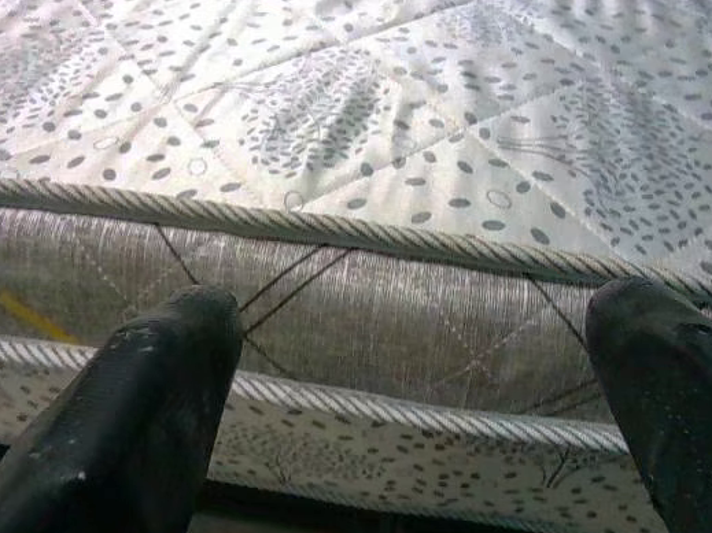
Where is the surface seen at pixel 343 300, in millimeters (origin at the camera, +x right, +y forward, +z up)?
(-5, 214, -13)

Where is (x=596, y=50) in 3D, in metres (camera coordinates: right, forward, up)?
(0.133, 0.305, 0.120)

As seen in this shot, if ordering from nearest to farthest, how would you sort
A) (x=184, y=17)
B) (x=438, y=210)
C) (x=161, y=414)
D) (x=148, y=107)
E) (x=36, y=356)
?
1. (x=161, y=414)
2. (x=438, y=210)
3. (x=36, y=356)
4. (x=148, y=107)
5. (x=184, y=17)

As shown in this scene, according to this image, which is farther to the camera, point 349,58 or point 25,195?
point 349,58

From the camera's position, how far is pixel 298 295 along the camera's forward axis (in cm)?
21.7

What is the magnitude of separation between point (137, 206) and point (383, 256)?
0.332 feet

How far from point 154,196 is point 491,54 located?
193 mm

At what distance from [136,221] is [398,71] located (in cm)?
15.2

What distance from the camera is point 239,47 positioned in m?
0.313

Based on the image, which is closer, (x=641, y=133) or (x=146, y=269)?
(x=146, y=269)

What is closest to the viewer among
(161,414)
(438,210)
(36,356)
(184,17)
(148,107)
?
(161,414)

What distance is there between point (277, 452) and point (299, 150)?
0.531 ft

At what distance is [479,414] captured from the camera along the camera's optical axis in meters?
0.223

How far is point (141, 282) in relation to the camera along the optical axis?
9.00 inches

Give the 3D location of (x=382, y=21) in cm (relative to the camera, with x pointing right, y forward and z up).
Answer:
(1.5, 32.9, 14.4)

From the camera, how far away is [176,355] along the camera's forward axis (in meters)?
0.073

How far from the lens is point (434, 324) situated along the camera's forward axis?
20.9 cm

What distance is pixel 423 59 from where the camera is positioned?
0.984 feet

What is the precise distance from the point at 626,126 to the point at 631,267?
9.0 centimetres

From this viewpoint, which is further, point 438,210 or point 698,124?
point 698,124

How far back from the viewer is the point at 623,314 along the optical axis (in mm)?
86

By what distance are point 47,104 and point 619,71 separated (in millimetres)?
292

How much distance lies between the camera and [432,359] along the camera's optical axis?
213mm
